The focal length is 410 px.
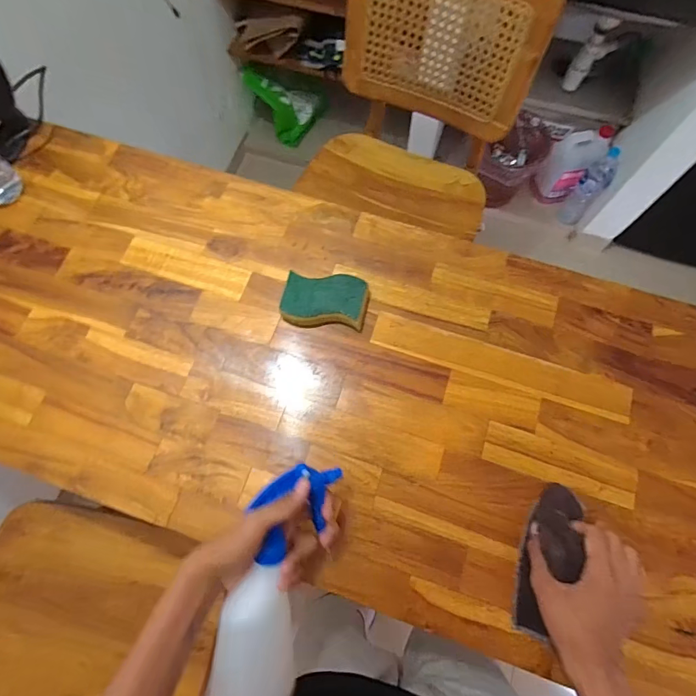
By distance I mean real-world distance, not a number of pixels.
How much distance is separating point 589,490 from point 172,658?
471 mm

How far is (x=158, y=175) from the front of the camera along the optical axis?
656 millimetres

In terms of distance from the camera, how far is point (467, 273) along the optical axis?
1.925 ft

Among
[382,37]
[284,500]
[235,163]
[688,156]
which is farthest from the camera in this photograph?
[235,163]

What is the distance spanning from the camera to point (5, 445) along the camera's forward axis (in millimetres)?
503

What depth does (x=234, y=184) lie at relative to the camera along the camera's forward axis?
0.643m

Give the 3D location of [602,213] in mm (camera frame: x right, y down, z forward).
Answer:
(913, -482, 1463)

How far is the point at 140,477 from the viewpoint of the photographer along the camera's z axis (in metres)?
0.500

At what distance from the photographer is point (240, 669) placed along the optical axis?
37.6cm

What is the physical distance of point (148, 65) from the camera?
0.993m

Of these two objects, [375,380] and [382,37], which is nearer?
[375,380]

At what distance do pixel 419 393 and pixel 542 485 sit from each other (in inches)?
7.12

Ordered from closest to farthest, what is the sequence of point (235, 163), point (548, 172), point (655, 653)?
point (655, 653) < point (548, 172) < point (235, 163)

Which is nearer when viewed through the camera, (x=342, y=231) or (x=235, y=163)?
(x=342, y=231)

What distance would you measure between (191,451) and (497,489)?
0.379m

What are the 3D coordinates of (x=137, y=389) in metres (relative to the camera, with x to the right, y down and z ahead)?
(-0.278, 0.055, 0.540)

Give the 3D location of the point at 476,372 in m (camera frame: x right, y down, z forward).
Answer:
(0.170, 0.033, 0.543)

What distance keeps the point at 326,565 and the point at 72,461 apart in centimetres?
33.6

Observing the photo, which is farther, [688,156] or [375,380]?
[688,156]

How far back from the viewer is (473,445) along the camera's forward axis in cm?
51.0

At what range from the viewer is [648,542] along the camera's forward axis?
473 millimetres

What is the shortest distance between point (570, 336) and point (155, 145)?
107.1cm

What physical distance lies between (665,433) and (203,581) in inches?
21.98
